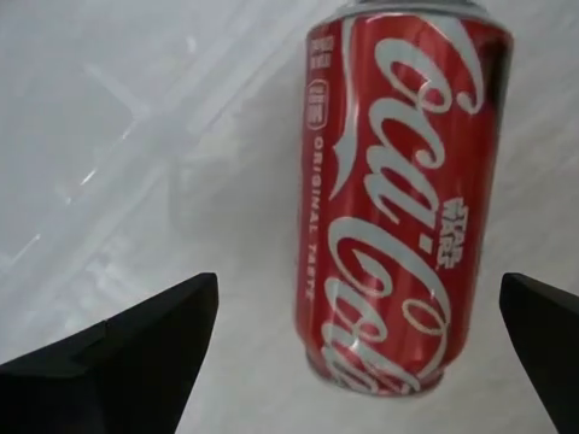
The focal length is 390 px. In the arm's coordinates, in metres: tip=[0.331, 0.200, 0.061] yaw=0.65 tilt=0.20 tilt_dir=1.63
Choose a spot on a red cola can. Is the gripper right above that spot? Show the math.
Red cola can: at (408, 59)
Going straight down, the gripper lands at: (351, 282)
Error right in the picture ≈ 0.014 m
Error up in the picture ≈ 0.061 m
Picture right, in the arm's axes = (cos(yaw), sin(yaw)) = (cos(0.65), sin(0.65)) = (0.796, 0.605)
Picture up, in the arm's axes = (-sin(yaw), cos(yaw)) = (-0.605, 0.796)
Move = error right * picture right + error up * picture up = 0.014 * (0.796, 0.605) + 0.061 * (-0.605, 0.796) = (-0.026, 0.057) m
Goal = tip + move = (0.331, 0.200) + (-0.026, 0.057) = (0.305, 0.257) m
Distance to move = sqrt((-0.026)^2 + 0.057^2) = 0.063 m
Lined up (within 0.02 m)? 0.063 >= 0.02, so no
